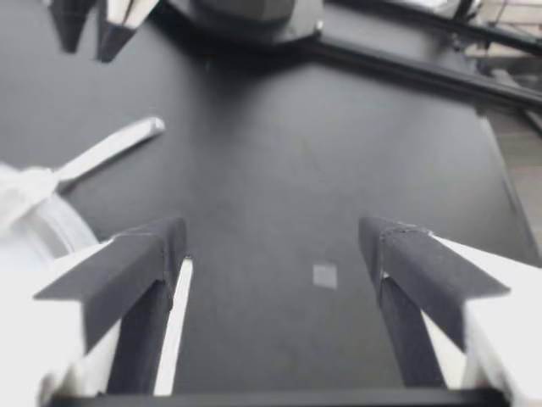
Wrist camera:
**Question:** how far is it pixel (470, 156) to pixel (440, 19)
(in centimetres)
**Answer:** roughly 29.8 centimetres

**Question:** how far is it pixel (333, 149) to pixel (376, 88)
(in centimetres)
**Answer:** roughly 14.3 centimetres

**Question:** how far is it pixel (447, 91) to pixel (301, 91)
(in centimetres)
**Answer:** roughly 20.7 centimetres

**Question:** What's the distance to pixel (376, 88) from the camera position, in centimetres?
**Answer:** Depth: 63.6 centimetres.

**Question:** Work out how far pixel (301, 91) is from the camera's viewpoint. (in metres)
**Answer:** 0.589 metres or so.

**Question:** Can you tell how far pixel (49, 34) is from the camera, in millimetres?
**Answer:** The depth is 539 millimetres.

